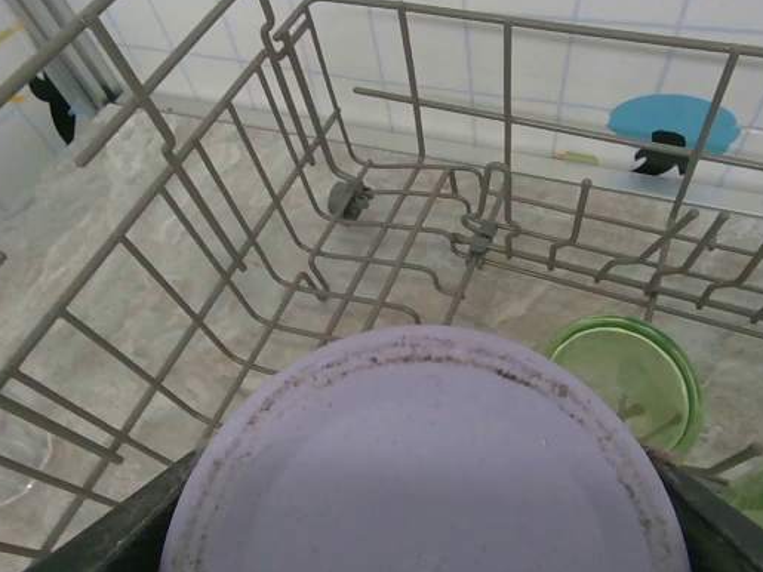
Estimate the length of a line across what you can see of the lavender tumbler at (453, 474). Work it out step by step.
Actual span ≈ 6.1 cm
Edge pixels: (191, 474), (657, 474)
Apparent span = 657 - 191 = 466 px
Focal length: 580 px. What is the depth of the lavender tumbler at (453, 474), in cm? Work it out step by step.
Depth = focal length · actual span / apparent span = 580 · 6.1 / 466 = 7.6 cm
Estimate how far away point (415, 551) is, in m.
0.073
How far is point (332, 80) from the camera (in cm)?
51.4
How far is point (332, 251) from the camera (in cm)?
43.9
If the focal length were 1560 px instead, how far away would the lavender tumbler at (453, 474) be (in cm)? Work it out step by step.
Depth = focal length · actual span / apparent span = 1560 · 6.1 / 466 = 20.4 cm
